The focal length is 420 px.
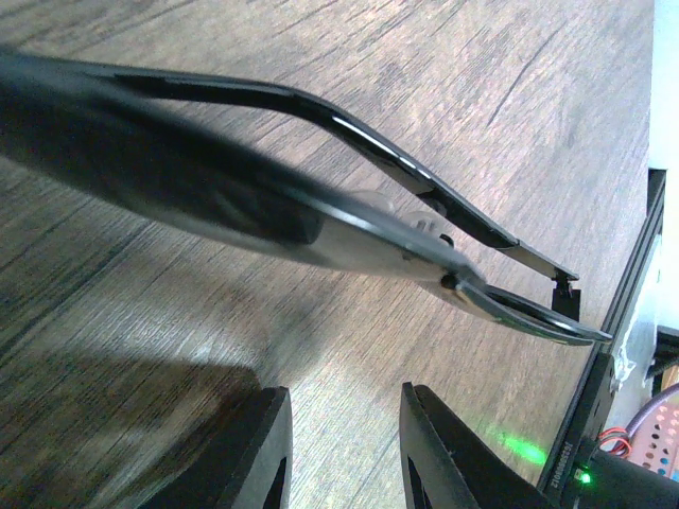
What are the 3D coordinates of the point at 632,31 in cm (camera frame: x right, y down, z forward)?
(17.9, -14.1, 25.5)

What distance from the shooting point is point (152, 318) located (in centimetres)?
7.3

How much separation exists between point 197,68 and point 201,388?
0.197 feet

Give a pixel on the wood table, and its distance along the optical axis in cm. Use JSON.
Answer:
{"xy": [508, 95], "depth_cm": 15.4}

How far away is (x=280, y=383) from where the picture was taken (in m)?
0.098

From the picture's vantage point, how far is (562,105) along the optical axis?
0.194m

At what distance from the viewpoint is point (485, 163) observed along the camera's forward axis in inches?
5.91

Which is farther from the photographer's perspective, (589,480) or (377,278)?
(589,480)

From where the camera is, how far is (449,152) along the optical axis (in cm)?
13.2

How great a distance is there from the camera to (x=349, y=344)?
0.113 meters

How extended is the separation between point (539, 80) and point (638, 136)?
7.89 inches

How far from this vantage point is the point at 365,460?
0.128m

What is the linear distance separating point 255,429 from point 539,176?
0.171 m

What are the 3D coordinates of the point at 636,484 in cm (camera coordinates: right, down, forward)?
(19.1, 14.8, 26.9)

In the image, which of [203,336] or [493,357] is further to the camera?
[493,357]

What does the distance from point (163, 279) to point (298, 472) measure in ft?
0.214

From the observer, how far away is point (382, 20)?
101 millimetres

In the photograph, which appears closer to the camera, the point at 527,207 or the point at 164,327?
the point at 164,327
